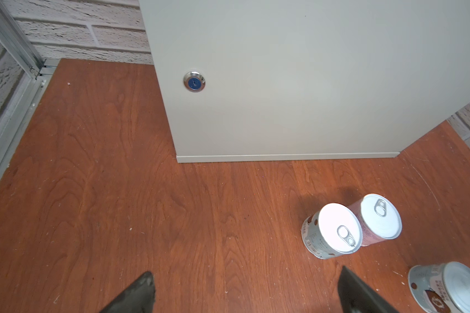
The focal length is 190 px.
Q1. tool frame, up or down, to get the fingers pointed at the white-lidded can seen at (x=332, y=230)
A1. down

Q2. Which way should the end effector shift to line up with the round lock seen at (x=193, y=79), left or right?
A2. left

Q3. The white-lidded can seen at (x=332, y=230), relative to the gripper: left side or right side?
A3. right

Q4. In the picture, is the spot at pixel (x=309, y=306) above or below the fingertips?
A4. below

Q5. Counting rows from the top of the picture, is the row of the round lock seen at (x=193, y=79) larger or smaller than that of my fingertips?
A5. smaller

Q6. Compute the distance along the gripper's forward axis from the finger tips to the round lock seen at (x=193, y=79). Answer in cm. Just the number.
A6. 18.8

